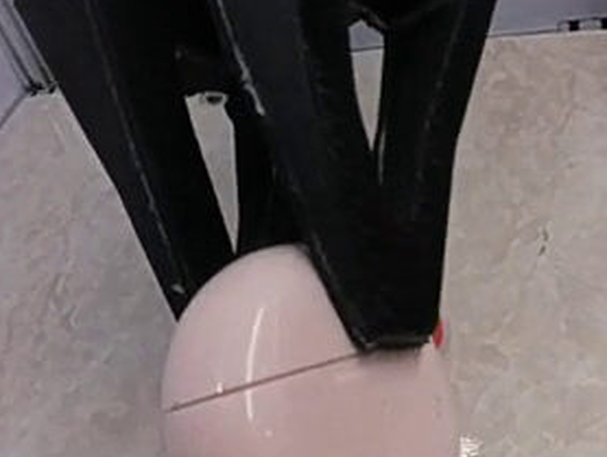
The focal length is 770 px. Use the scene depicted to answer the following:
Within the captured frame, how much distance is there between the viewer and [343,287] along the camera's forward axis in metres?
0.10

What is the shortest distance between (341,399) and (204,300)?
0.070ft

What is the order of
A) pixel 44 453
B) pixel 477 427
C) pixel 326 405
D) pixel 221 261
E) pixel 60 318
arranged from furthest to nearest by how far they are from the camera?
pixel 60 318 > pixel 44 453 > pixel 477 427 > pixel 221 261 > pixel 326 405

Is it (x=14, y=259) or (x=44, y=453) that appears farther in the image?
(x=14, y=259)

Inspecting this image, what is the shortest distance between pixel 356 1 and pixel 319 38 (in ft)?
0.11

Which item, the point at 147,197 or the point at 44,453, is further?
the point at 44,453

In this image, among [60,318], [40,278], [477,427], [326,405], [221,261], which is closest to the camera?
[326,405]

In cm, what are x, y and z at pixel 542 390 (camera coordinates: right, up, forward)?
(12.7, -8.8, 39.7)

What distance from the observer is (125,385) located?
1.646ft

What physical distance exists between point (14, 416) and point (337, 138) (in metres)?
0.49

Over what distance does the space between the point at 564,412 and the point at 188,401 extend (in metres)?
0.34

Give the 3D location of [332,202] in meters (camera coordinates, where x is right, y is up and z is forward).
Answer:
(0.004, 0.003, 0.096)

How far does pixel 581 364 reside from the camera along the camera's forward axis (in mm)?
399

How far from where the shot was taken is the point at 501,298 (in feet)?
1.48

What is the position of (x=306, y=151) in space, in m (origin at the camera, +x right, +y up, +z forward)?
(0.000, 0.009, 0.096)

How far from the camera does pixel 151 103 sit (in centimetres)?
11.4

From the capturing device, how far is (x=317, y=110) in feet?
0.31

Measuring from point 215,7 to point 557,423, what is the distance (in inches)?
13.45

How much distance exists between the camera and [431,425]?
10.4 centimetres

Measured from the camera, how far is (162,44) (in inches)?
4.67

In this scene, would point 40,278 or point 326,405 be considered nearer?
point 326,405

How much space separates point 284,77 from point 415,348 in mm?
41

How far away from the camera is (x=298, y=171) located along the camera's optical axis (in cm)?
9.7
